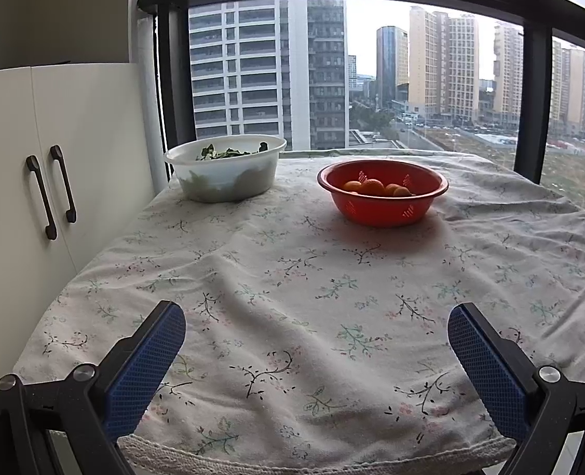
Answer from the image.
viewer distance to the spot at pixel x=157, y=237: 44.2 cm
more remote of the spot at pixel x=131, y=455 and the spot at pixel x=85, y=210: the spot at pixel x=85, y=210
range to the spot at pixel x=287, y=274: 35.6 cm
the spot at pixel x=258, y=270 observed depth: 36.2 cm
